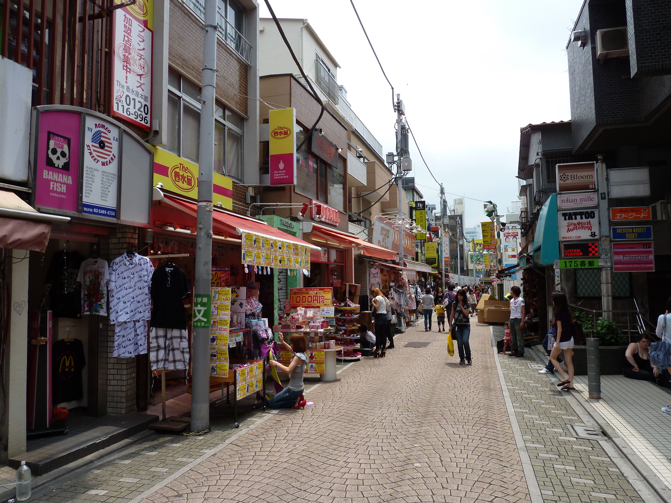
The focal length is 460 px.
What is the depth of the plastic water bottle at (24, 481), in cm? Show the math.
Edge pixels: (24, 460), (23, 501)
Real size ~ 38.7 cm
Size in pixels = sqrt((24 - 23)**2 + (501 - 460)**2) = 41 px
Depth = focal length * real size / size in pixels = 460 * 38.7 / 41 = 434.2 cm
